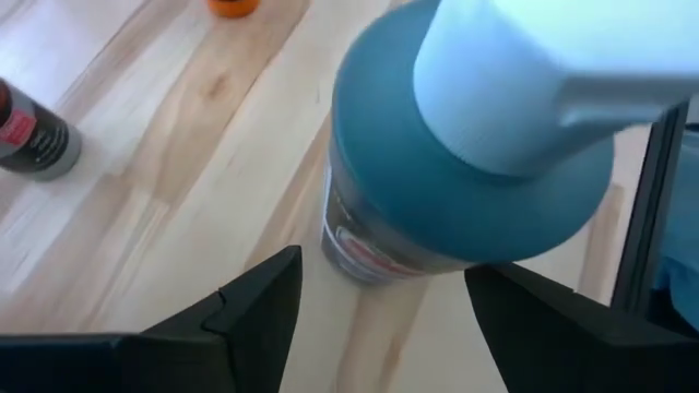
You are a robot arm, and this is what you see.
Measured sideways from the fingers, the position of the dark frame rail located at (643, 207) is 16 cm to the right.
